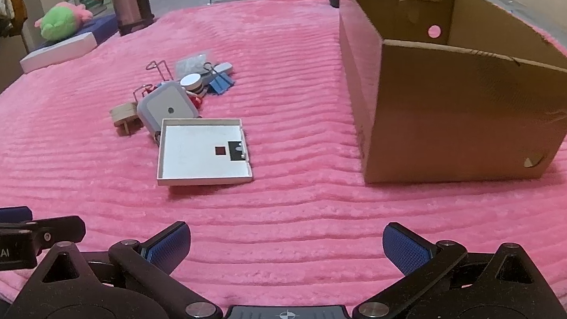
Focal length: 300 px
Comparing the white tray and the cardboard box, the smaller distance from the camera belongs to the cardboard box.
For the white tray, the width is 9 cm.
